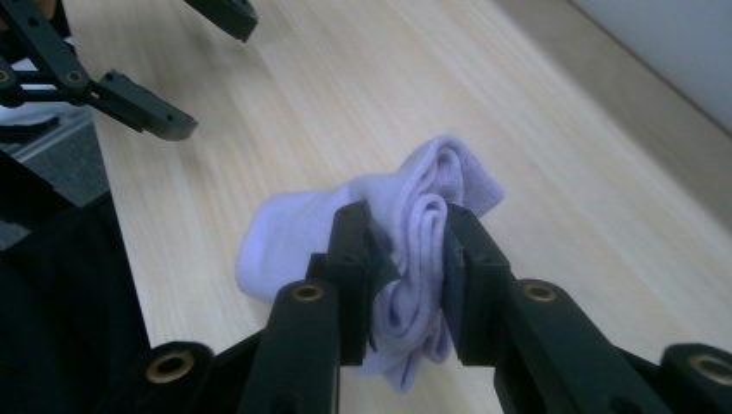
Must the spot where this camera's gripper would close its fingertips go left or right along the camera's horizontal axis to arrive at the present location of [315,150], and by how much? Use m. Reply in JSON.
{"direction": "left", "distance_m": 0.035}

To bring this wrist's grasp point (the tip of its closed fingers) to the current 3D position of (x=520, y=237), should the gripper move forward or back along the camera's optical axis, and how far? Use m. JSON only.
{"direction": "forward", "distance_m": 0.045}

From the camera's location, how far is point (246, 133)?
0.205 meters

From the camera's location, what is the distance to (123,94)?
0.559ft

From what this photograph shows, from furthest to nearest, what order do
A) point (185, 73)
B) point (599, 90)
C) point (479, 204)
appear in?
1. point (185, 73)
2. point (599, 90)
3. point (479, 204)

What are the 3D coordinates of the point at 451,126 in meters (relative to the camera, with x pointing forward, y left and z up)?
(0.183, -0.042, 0.039)

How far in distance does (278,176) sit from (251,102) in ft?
0.176

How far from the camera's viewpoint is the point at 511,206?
16.3cm

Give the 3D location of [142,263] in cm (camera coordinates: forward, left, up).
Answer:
(18.6, 11.1, -2.8)

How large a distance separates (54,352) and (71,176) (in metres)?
1.227

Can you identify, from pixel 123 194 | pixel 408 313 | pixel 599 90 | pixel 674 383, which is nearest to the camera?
pixel 674 383

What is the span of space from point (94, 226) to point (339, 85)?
0.238m

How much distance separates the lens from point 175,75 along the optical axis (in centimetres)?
23.3

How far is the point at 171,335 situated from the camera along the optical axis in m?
0.169

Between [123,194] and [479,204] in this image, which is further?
[123,194]

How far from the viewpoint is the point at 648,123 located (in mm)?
165

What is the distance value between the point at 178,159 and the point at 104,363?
0.498ft

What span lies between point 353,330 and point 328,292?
11 mm

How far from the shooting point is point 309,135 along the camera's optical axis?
7.75 inches

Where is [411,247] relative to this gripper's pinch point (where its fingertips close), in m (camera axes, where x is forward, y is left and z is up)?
(-0.028, -0.002, -0.003)

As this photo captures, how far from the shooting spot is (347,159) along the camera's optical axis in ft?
0.613

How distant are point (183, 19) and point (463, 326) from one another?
0.272 m

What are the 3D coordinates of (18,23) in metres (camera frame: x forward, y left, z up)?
(0.147, 0.136, 0.072)

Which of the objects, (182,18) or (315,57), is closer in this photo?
(315,57)

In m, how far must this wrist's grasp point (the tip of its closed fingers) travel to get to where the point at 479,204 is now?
0.031

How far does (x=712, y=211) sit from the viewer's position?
0.147 metres

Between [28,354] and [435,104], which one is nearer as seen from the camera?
[435,104]
